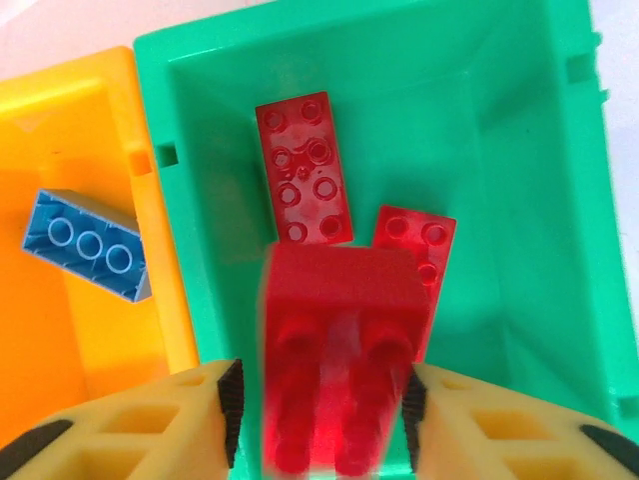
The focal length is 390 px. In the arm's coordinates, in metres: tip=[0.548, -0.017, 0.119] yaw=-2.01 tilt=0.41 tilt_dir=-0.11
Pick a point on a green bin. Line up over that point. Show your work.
Green bin: at (519, 120)
Spot straight below the gripper: (323, 380)
Gap right in the picture: about 0.058 m
Gap up in the picture: about 0.070 m
Picture right, in the arm's axes = (cos(yaw), sin(yaw)) = (cos(-2.01), sin(-2.01)) = (-0.425, -0.905)
Picture up, in the arm's axes = (-sin(yaw), cos(yaw)) = (0.905, -0.425)
Move = gap right * picture right + gap up * picture up = 0.058 * (-0.425, -0.905) + 0.070 * (0.905, -0.425) = (0.039, -0.082) m
Goal = tip + move = (0.548, -0.017) + (0.039, -0.082) = (0.587, -0.099) m
Length of the move = sqrt(0.039^2 + (-0.082)^2) = 0.091 m
Lined up to begin with (within 0.02 m)? 0.091 >= 0.02, so no
